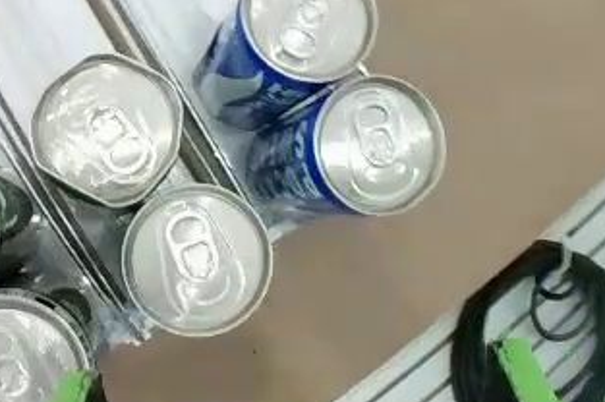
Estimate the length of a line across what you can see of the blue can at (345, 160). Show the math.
True size ≈ 4.7 cm
Opposite edges: (345, 82), (345, 211)
Apparent size = 211 - 82 = 129 px
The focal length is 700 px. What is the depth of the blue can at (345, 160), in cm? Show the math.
Distance = focal length × true size / apparent size = 700 × 4.7 / 129 = 25.5 cm
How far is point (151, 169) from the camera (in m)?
0.23
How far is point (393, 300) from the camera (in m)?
0.40
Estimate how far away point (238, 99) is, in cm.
30.7
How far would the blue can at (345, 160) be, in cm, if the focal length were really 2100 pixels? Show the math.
Distance = focal length × true size / apparent size = 2100 × 4.7 / 129 = 76.5 cm
